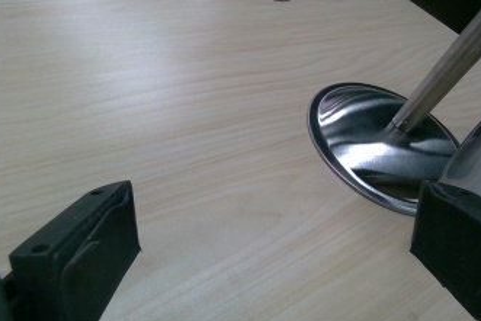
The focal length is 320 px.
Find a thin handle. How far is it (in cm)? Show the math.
Location: (451, 73)
Opposite edges: (448, 49), (468, 68)
Size in the image = sqrt((468 - 448)^2 + (68 - 49)^2) = 28 px
True size ≈ 1.8 cm
Depth = focal length * true size / size in the image = 320 * 1.8 / 28 = 20.6 cm
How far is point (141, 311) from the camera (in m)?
0.149
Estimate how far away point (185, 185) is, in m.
0.197
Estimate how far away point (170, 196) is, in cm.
19.0
